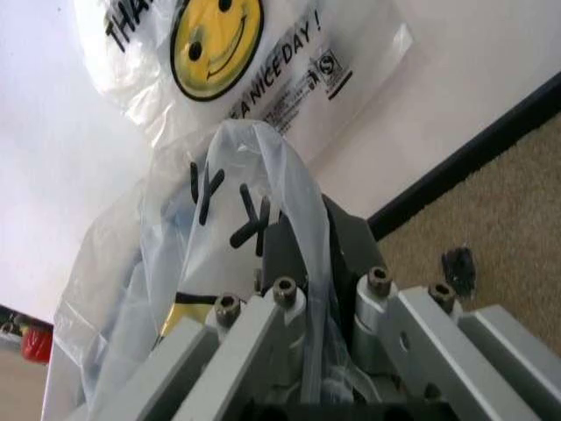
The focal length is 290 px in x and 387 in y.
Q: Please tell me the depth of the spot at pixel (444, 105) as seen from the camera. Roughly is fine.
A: Approx. 0.41 m
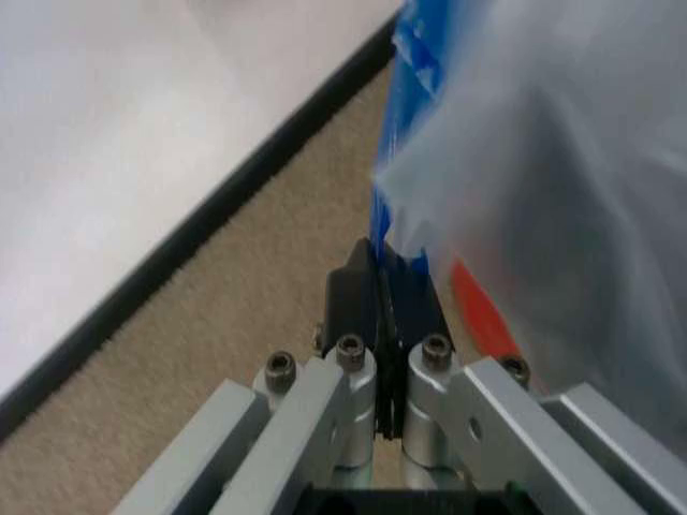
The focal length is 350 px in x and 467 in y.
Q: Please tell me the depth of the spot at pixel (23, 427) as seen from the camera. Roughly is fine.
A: Approx. 0.46 m
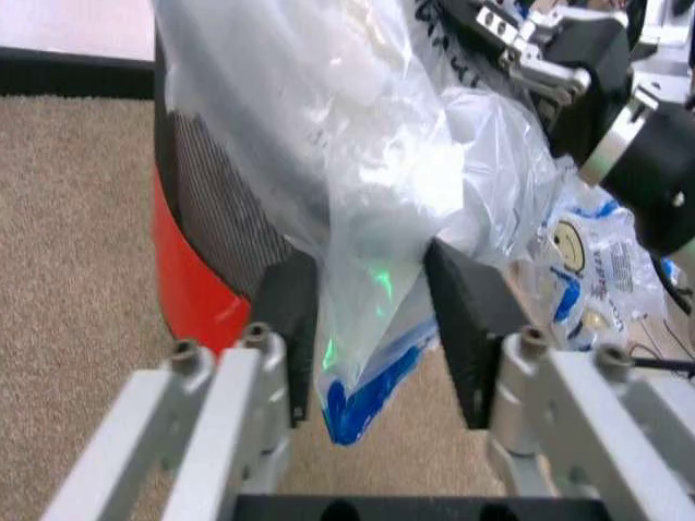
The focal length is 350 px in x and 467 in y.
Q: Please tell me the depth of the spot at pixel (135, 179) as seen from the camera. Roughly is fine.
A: Approx. 0.48 m
